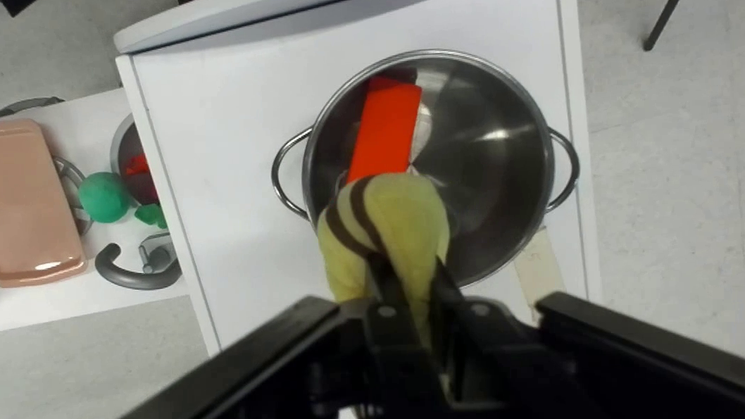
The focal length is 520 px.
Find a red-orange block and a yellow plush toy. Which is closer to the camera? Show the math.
Red-orange block: pixel (387, 127), depth ≈ 26.9 cm
Yellow plush toy: pixel (408, 208), depth ≈ 17.0 cm
Comparison: 17.0 < 26.9
Answer: yellow plush toy
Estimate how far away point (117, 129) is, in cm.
71.6
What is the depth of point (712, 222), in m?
1.10
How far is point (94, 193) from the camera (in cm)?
69.1
